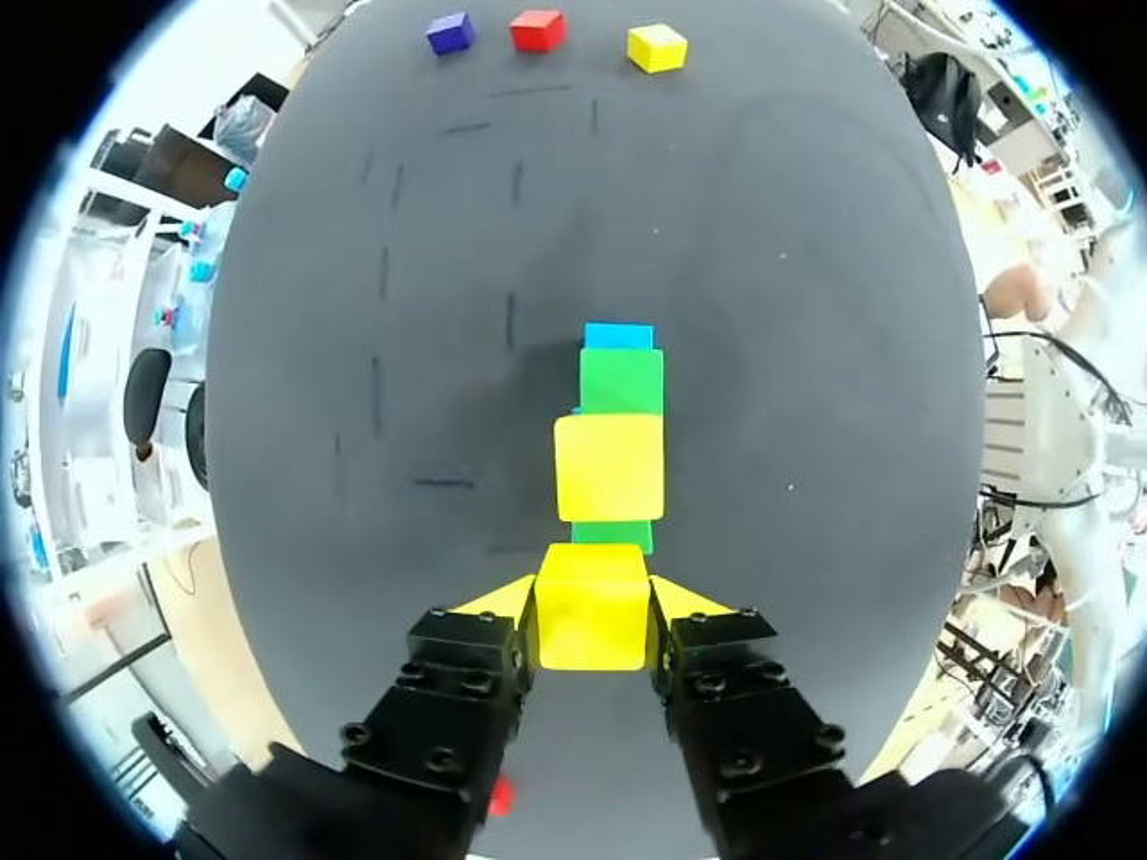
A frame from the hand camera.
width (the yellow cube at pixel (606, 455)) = 1.2 inches.
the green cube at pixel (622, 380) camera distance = 5.2 inches.
